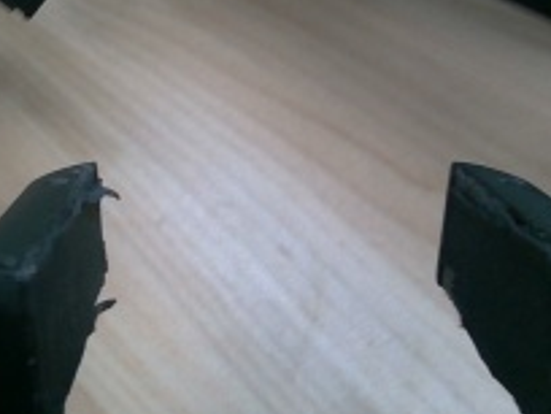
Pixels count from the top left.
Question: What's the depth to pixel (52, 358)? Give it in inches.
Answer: It's 2.7 in away.

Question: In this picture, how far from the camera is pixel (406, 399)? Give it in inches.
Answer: Pixel (406, 399) sits about 6.2 in away.

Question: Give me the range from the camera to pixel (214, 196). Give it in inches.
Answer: The camera is 7.6 in from pixel (214, 196).

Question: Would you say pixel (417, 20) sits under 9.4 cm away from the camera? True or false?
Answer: False.

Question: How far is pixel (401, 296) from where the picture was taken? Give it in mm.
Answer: It's about 172 mm away.

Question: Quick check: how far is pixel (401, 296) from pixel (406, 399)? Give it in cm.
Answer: approx 2.8 cm

